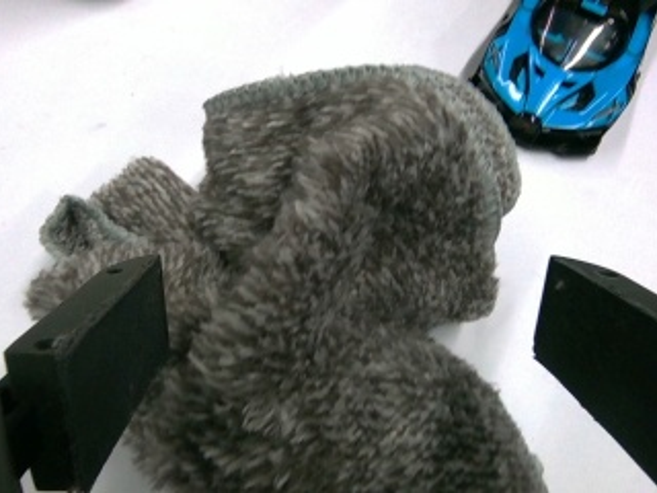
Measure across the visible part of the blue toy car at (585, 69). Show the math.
Real size ≈ 6.5 cm
Edges: (494, 36), (635, 87)
Size in pixels = √((635 - 494)² + (87 - 36)²) = 150 px
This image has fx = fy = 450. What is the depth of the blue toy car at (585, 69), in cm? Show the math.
Depth = focal length × real size / size in pixels = 450 × 6.5 / 150 = 19.5 cm
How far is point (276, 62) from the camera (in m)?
0.218
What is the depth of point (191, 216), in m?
0.139
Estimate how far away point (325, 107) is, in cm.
11.1
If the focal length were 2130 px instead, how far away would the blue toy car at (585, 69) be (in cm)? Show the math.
Depth = focal length × real size / size in pixels = 2130 × 6.5 / 150 = 92.3 cm
